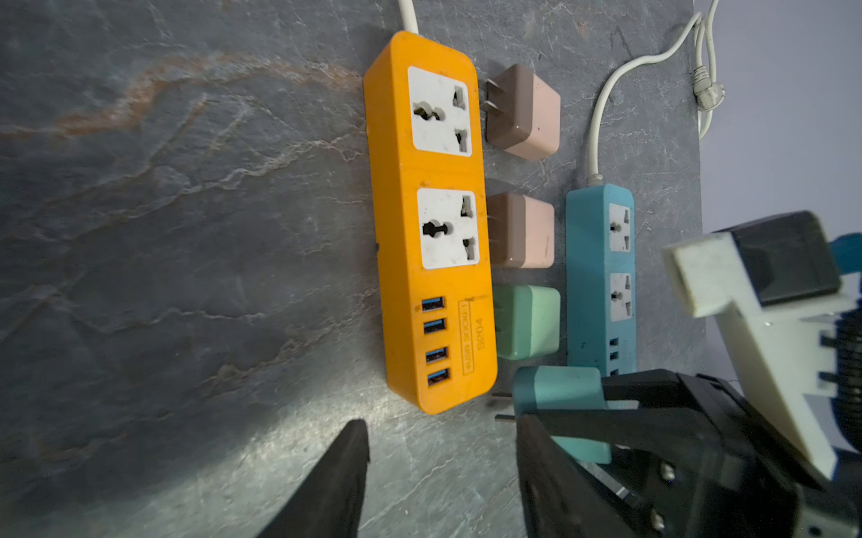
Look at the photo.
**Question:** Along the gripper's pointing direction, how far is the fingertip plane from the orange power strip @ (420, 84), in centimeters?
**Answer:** 9.2 cm ahead.

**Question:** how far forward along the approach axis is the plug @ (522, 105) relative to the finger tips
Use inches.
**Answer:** Roughly 5.4 in ahead of the tips.

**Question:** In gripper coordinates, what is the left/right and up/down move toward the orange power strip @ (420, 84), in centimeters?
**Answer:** Shift 0.5 cm left and 9.4 cm up.

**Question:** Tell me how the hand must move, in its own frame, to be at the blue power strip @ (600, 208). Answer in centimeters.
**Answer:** It's 12.4 cm right, 2.2 cm up and 15.6 cm forward.

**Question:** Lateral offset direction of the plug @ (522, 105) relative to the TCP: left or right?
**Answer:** Right, judging by the image.

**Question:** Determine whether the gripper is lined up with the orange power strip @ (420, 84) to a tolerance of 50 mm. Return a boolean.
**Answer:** false

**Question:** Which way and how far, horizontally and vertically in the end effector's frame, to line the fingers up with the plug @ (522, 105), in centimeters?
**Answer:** The in-plane displacement from the gripper axis to the plug @ (522, 105) amounts to 5.3 cm right and 8.6 cm up.

